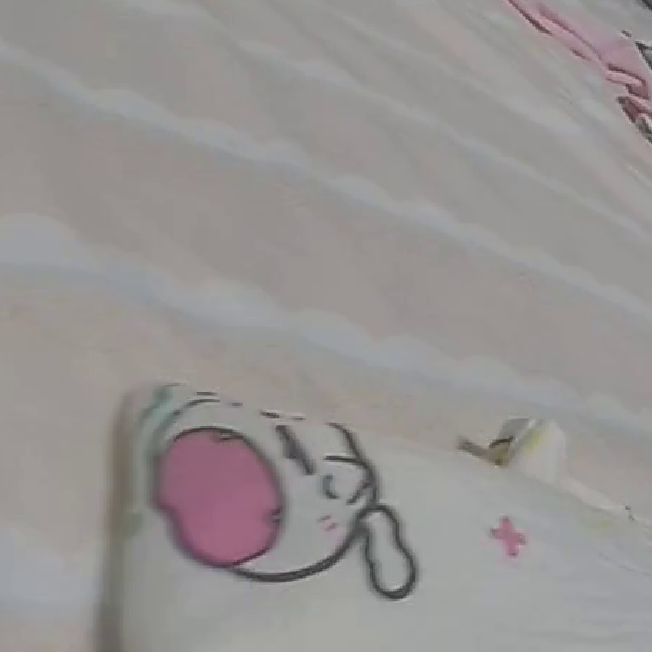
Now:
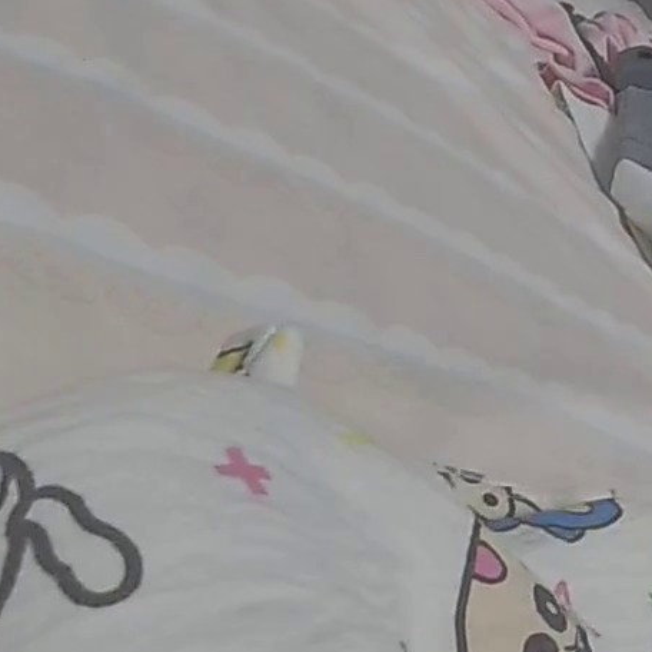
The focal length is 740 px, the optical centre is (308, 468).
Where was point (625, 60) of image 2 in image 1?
out of view
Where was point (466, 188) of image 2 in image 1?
[606, 238]
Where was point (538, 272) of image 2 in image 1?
out of view
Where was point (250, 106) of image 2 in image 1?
[415, 178]
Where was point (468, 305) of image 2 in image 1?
[641, 362]
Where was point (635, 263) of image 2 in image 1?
out of view
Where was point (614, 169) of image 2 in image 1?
out of view
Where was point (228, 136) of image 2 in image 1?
[406, 212]
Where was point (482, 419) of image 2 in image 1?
out of view
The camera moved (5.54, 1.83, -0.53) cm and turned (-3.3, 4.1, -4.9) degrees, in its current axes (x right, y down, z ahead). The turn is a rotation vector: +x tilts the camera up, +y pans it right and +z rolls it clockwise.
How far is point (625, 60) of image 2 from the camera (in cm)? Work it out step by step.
In image 1: out of view, so can't triangulate
Depth by eye ≈ 57.8 cm
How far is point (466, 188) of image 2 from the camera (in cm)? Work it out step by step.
In image 1: (606, 238)
Lens distortion: too large to triangulate
Depth by eye ≈ 35.9 cm
